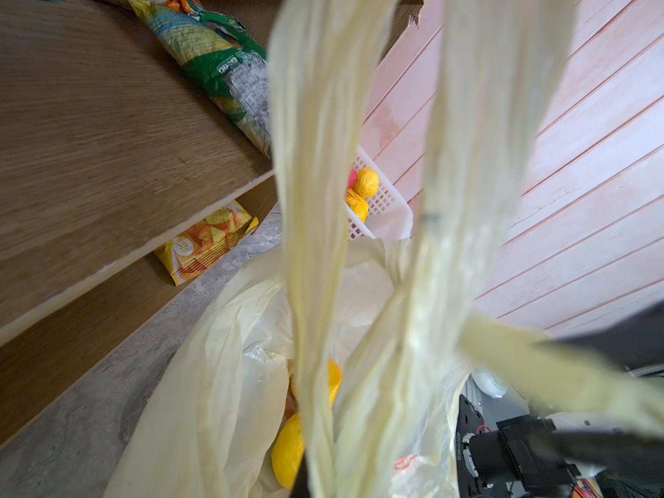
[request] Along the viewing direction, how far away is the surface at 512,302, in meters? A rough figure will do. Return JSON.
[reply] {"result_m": 0.66}
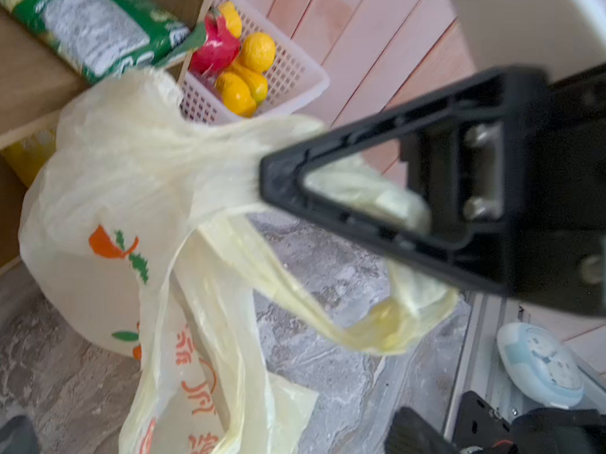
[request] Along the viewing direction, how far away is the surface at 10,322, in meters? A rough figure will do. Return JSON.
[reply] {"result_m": 0.30}
